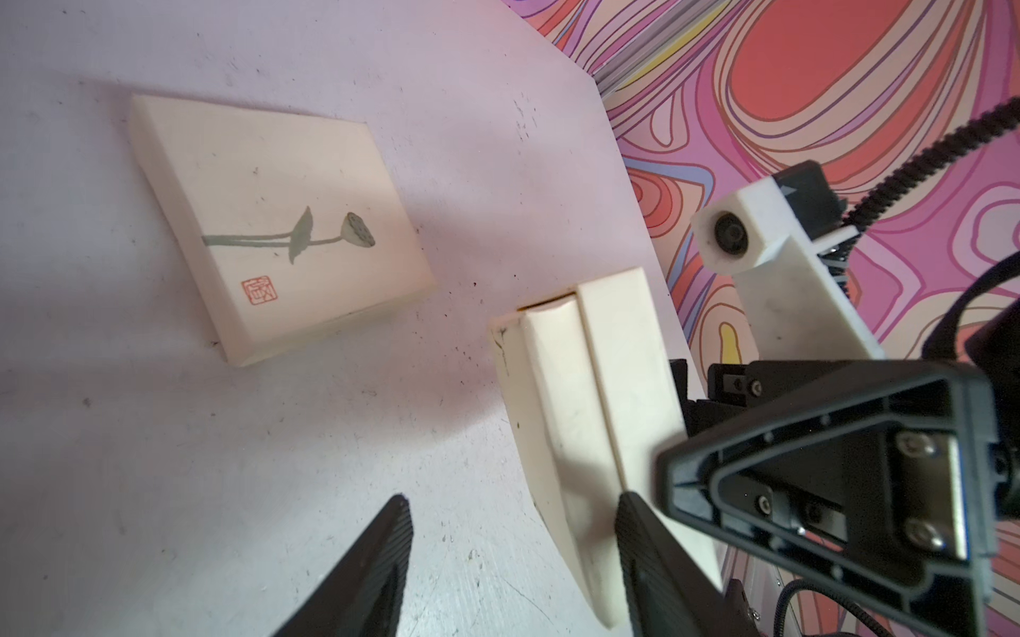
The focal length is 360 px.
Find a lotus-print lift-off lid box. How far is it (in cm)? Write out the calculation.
Location: (274, 189)
Edge pixels: (178, 241), (378, 151)
Size in pixels = √((378 − 178)² + (241 − 151)²) = 219 px
Real size ≈ 9.1 cm
Depth = focal length × real size / size in pixels = 360 × 9.1 / 219 = 15.0 cm
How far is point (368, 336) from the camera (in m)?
0.188
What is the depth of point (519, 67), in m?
0.428
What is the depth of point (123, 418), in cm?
11.7
